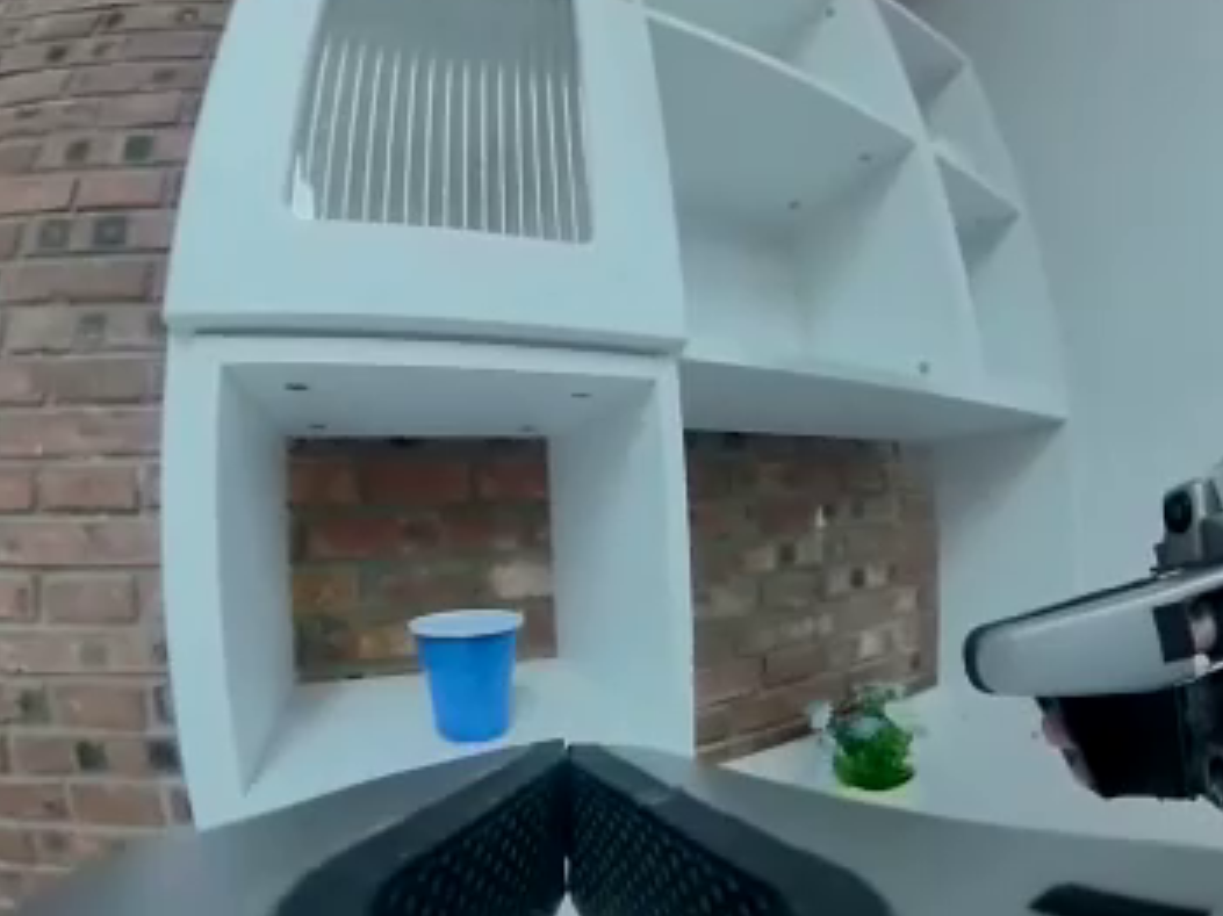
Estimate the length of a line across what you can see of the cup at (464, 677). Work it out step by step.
Real size ≈ 5.8 cm
Edges: (423, 677), (513, 677)
Size in the image = 513 − 423 = 90 px
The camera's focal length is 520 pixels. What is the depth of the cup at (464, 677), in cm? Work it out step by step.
Depth = focal length × real size ÷ size in the image = 520 × 5.8 ÷ 90 = 33.5 cm
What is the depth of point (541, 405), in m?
0.395
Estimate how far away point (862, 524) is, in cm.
85.1
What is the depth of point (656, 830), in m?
0.072
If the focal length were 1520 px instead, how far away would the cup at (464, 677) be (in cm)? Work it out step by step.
Depth = focal length × real size ÷ size in the image = 1520 × 5.8 ÷ 90 = 98.0 cm
